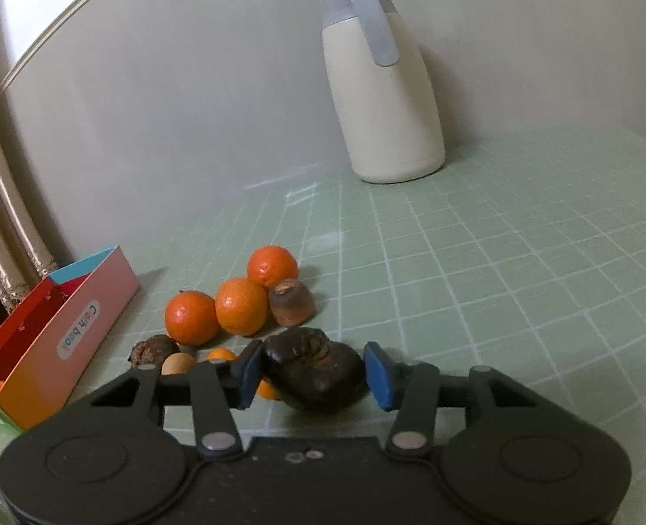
Point <112, 445> is at a depth of 4.6 centimetres.
The distance separating point <112, 445> and point <76, 102> is roughly 71.0 centimetres.
The depth of point <282, 350> is 14.0 centimetres.
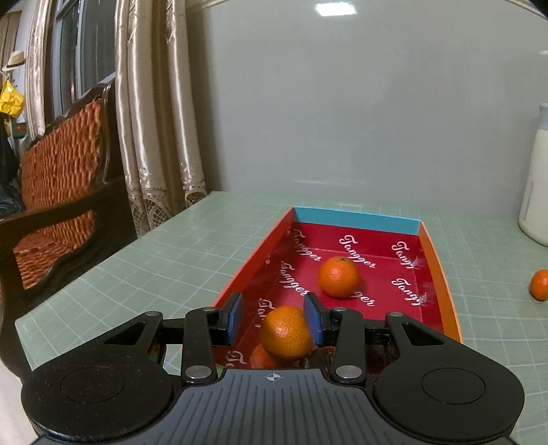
Point <208, 86> is at a depth of 56.4 centimetres.
The distance separating point <208, 86> and point <242, 40> is roughly 15.2 centimetres.
The depth of point <463, 144> is 38.3 centimetres.
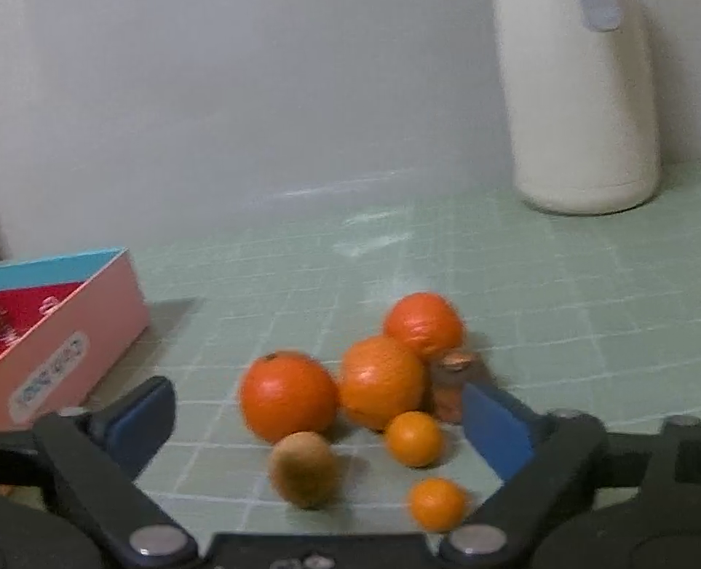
Point <515, 93> is at a depth of 38.5 centimetres.
The distance separating point <524, 99> and point <246, 396> is roughly 30.0 centimetres.
The depth of point <424, 178> is 53.0 centimetres.
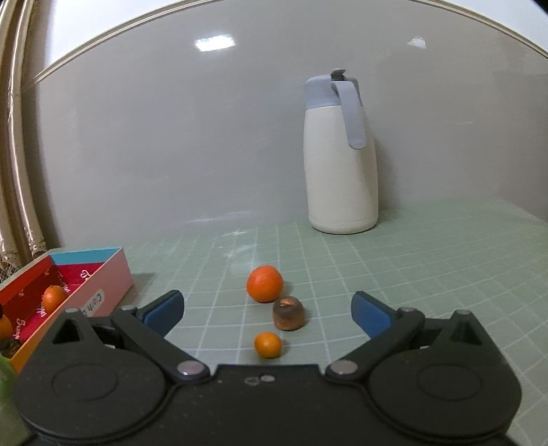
Point <109, 146> is at a depth of 50.8 centimetres.
The distance separating point <61, 275> and point <416, 296> is roughly 50.2 centimetres.
The depth of point <330, 98> is 35.8 centimetres.
